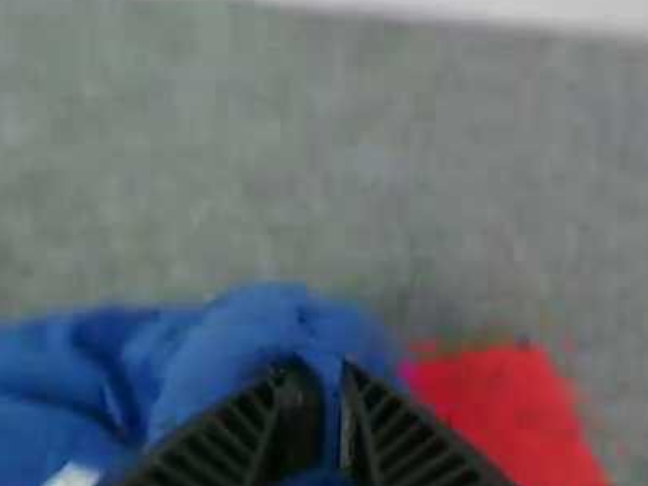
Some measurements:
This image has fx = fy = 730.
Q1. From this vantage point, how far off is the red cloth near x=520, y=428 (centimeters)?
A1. Approximately 30.1 centimeters

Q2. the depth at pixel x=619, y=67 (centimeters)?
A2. Approximately 46.5 centimeters

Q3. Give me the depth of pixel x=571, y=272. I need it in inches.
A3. Approximately 14.7 inches

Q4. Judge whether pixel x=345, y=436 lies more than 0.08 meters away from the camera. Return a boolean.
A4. True

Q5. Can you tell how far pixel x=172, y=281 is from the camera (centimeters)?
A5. Approximately 33.0 centimeters

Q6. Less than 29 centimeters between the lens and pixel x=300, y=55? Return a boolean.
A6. False

